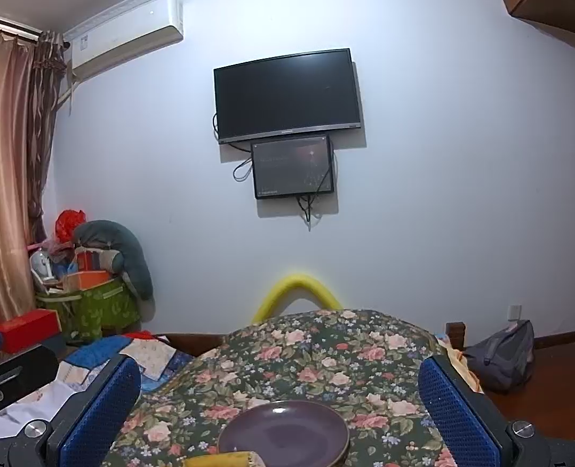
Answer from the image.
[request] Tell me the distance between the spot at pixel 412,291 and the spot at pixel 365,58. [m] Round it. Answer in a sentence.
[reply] It comes to 1.3 m.
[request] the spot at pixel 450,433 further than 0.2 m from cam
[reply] no
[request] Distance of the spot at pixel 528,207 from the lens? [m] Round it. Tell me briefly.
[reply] Roughly 1.5 m.
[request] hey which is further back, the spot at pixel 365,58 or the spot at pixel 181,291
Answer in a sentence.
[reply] I think the spot at pixel 181,291.
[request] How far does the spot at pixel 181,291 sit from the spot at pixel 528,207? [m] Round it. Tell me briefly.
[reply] Just about 2.0 m.
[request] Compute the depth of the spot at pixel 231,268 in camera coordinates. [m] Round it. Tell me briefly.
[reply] Looks like 1.8 m.
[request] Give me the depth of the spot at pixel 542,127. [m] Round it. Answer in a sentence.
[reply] Its depth is about 1.4 m.
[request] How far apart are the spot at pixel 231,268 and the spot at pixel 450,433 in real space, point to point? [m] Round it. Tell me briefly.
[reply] Roughly 1.7 m in a straight line.
